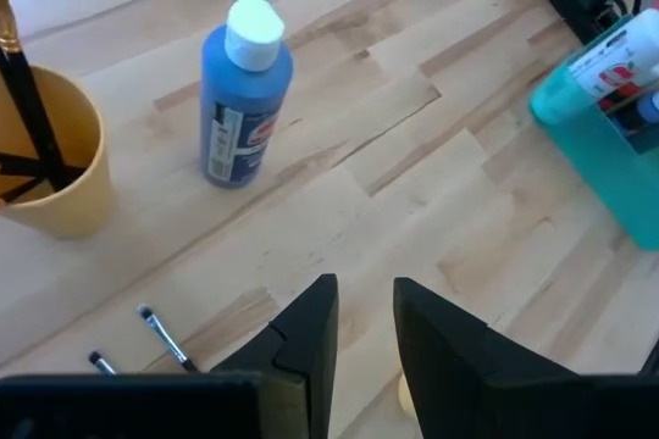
> Where does the blue paint bottle at (242,104) sit laterally compared with the fingertips, in inches? Number only. Positive means right.
-2.4
> Operator here: in the gripper camera, should I jog up or down to aim at the blue paint bottle at (242,104)?
up
> How far ahead of your fingertips is the blue paint bottle at (242,104), counting only the way the gripper faces, in inches? Number only.
5.2
